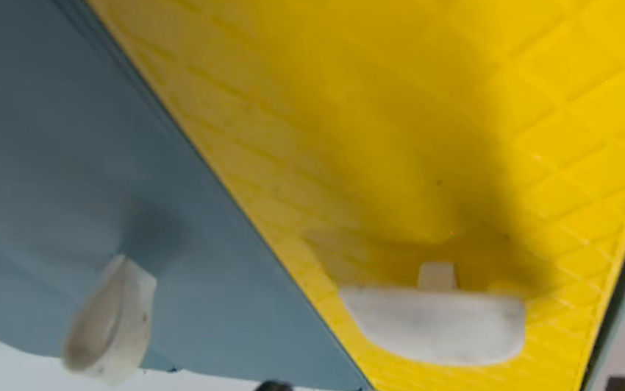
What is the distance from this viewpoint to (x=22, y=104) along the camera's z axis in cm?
8.9

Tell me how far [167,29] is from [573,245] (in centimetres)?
6.8

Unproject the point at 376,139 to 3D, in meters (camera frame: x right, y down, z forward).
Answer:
(0.009, -0.007, 0.070)

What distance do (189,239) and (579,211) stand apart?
79mm

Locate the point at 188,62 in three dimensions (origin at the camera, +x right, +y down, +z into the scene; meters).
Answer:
(-0.015, -0.016, 0.068)

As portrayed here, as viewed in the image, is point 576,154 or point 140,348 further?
point 140,348

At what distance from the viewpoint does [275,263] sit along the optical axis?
11.4 cm

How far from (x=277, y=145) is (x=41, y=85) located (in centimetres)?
3.4

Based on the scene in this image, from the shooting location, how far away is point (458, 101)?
58mm

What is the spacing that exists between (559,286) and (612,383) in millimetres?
19

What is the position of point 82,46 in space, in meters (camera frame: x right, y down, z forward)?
(-0.028, -0.019, 0.072)

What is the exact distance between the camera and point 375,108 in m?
0.065

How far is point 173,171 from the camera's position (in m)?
0.094

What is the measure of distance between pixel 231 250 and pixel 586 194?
2.92 inches

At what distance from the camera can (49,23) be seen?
0.231 feet

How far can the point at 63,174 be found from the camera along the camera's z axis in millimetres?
105

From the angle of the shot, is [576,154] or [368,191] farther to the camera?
[368,191]

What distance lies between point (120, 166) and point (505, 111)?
68 mm

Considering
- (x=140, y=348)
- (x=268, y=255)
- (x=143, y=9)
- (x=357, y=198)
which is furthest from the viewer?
(x=140, y=348)

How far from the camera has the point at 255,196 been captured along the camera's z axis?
0.304ft

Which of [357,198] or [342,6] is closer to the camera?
[342,6]

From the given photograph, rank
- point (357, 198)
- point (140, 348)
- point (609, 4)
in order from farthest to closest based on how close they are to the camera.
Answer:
point (140, 348) → point (357, 198) → point (609, 4)

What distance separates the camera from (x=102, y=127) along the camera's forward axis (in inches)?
3.46
